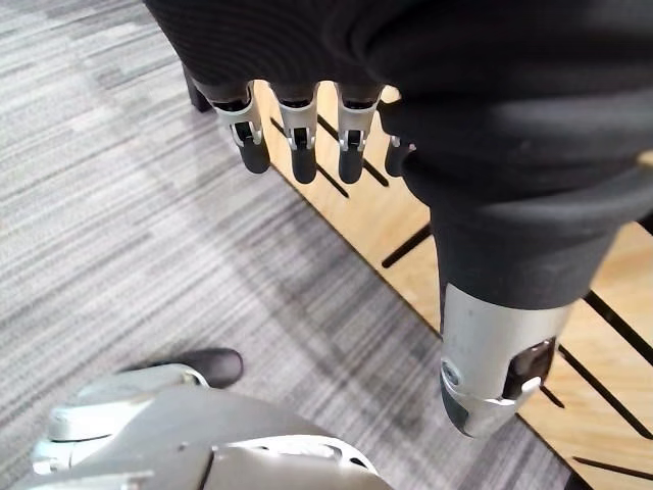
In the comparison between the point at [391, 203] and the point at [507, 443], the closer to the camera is the point at [391, 203].
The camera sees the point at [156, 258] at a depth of 563 millimetres.
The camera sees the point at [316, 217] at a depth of 671 millimetres.
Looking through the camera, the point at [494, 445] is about 568 millimetres away.
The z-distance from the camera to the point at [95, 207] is 574 millimetres.
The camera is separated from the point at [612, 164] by 50 millimetres.
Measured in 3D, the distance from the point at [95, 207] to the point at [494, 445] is 860 millimetres.
